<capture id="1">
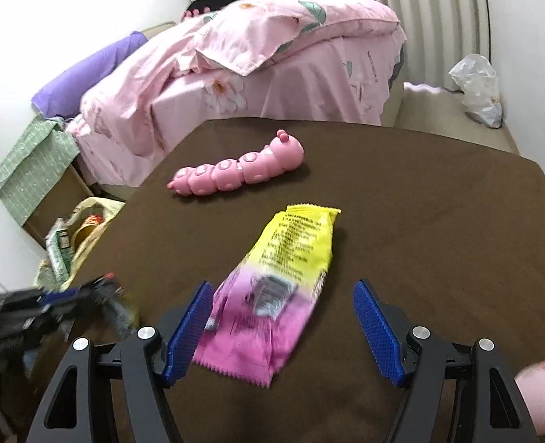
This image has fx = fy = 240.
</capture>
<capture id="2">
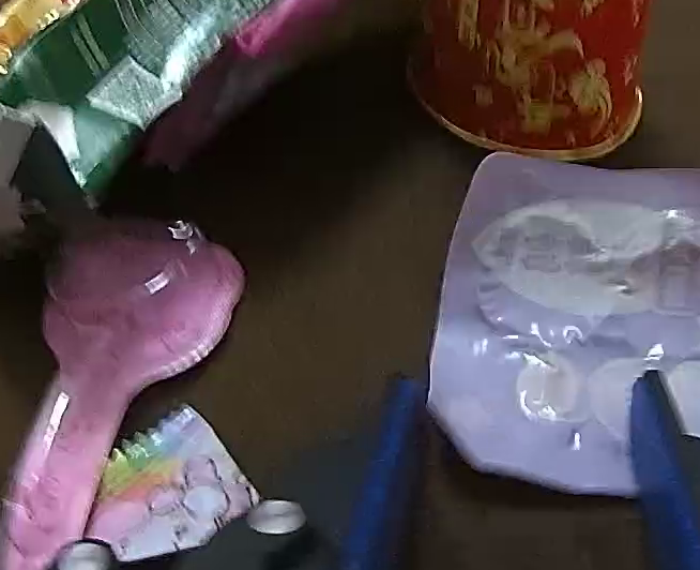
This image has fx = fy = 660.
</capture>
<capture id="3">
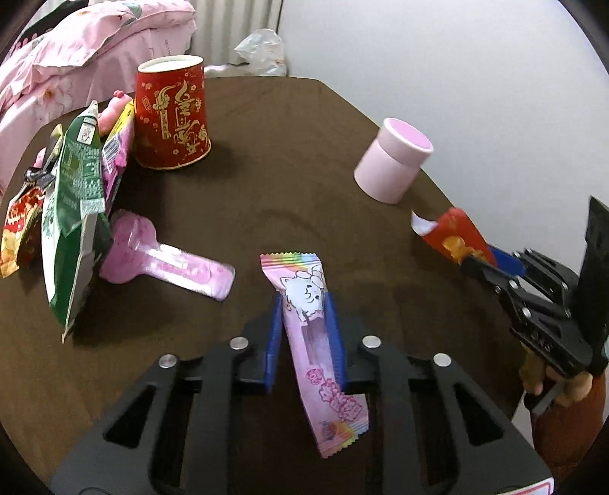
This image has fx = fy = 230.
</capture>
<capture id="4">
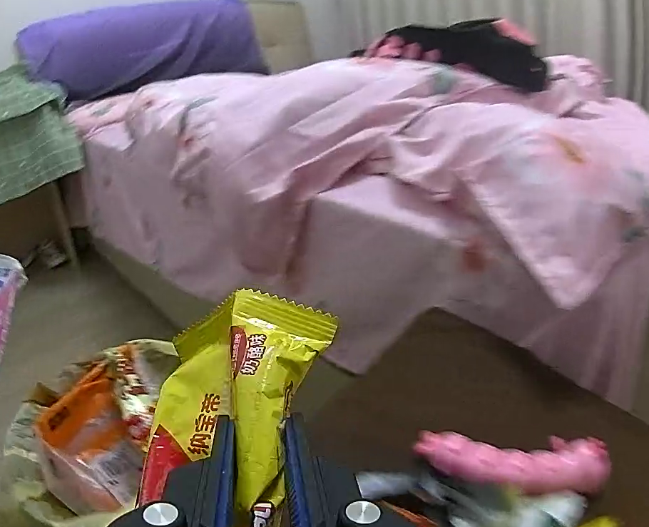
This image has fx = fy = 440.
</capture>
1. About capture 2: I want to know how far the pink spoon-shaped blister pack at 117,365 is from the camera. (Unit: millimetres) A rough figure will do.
Looks like 141 millimeters.
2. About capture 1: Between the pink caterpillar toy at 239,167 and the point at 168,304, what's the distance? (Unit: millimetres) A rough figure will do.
137 millimeters
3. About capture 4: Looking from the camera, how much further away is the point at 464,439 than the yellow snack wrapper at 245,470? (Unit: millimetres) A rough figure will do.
167 millimeters farther.
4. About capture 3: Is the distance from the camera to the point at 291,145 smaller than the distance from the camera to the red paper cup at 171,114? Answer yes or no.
no
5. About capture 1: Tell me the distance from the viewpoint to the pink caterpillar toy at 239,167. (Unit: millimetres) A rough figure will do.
It's 226 millimeters away.
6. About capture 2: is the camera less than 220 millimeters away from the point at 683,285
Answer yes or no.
yes
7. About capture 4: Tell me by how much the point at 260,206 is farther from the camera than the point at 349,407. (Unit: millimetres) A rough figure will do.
By about 266 millimeters.
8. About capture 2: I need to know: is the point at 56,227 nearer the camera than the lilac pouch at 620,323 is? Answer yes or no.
no
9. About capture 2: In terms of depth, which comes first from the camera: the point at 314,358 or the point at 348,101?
the point at 314,358
